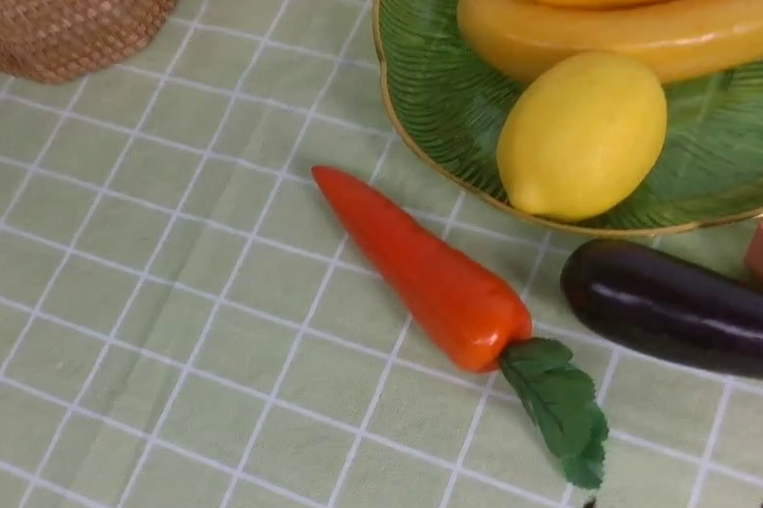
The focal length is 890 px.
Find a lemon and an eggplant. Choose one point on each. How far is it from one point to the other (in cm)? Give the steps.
Lemon: pixel (586, 122), depth: about 37.6 cm
Eggplant: pixel (674, 310), depth: about 37.2 cm
Difference in the image plane: about 8.7 cm
Depth difference = 37.6 - 37.2 = 0.4 cm
Distance = sqrt(difference in the image plane^2 + depth difference^2) = sqrt(8.7^2 + 0.4^2) = 8.7 cm
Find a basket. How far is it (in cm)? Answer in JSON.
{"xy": [44, 38], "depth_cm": 49.4}
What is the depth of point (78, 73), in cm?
52.9
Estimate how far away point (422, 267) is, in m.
0.409
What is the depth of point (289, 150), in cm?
48.6
